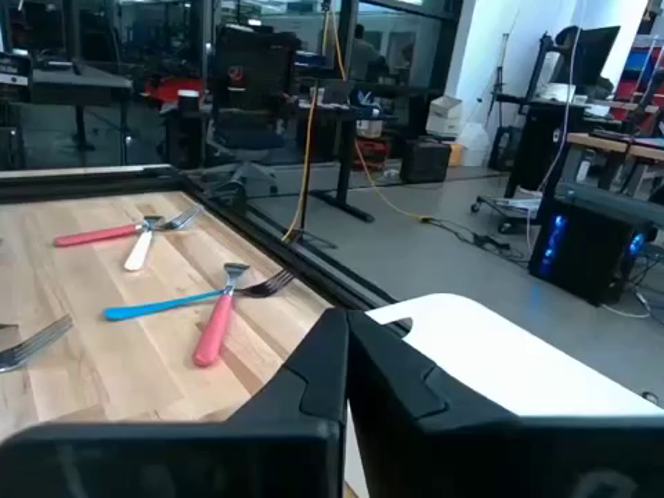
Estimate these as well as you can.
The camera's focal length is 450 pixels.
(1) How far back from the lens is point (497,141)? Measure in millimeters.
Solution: Depth: 5806 mm.
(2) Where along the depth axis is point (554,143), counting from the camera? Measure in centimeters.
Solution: Maybe 345.1 cm.
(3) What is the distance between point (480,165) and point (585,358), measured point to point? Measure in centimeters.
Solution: About 426.1 cm, straight-line.
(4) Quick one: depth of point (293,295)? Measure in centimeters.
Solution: The depth is 47.9 cm.
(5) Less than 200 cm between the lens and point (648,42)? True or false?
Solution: False.
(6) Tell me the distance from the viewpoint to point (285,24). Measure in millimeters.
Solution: 4115 mm from the camera.
